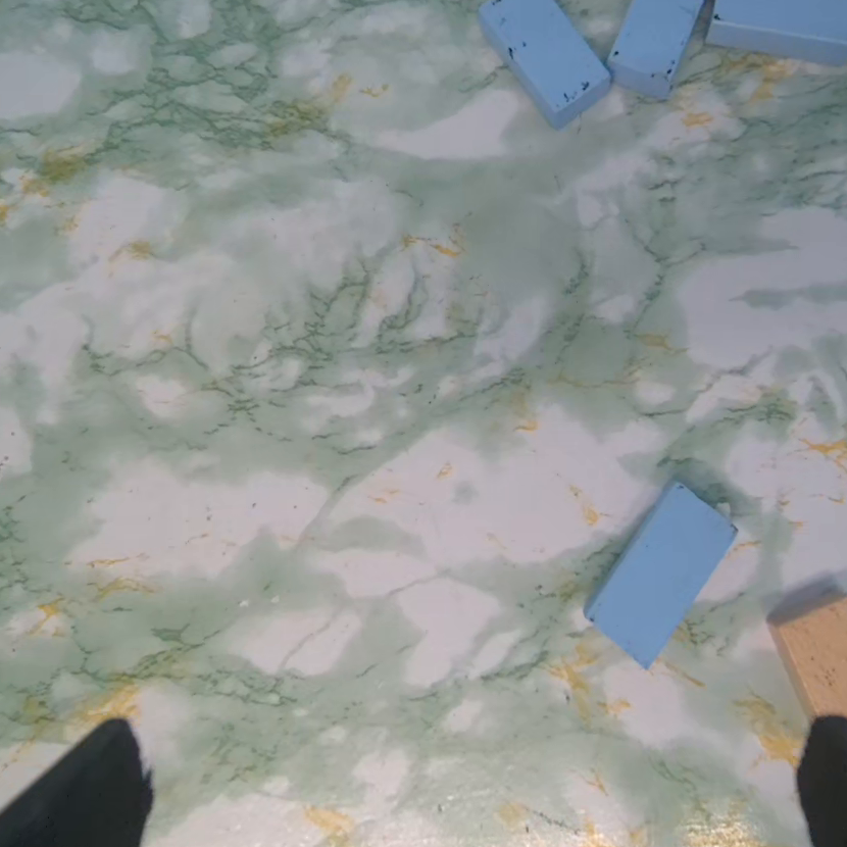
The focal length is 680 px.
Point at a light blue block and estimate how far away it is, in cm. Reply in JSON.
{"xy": [659, 571], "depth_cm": 25.8}
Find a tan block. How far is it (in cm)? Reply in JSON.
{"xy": [838, 681], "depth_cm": 24.6}
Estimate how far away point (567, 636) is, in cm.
26.9
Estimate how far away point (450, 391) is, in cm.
29.0
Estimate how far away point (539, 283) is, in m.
0.296
